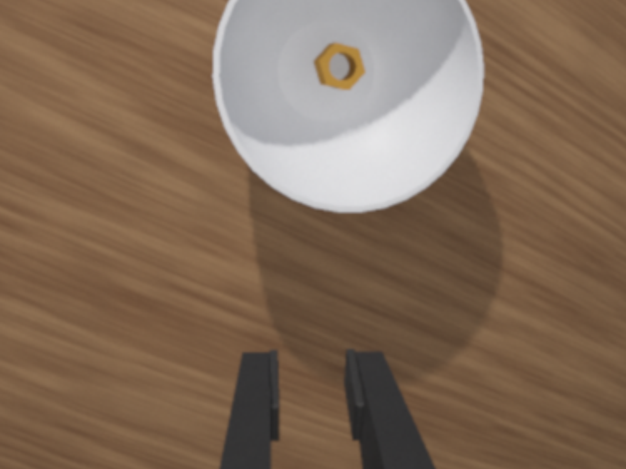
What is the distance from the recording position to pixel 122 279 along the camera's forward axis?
0.423 metres

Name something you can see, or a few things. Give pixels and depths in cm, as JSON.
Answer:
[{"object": "nut", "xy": [353, 62], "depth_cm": 42.1}, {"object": "bowl", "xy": [396, 89], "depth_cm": 43.6}]

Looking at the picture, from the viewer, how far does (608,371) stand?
1.784ft

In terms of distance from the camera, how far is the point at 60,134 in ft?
1.297

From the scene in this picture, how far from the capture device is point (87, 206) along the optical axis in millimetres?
408

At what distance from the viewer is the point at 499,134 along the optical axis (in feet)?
1.549
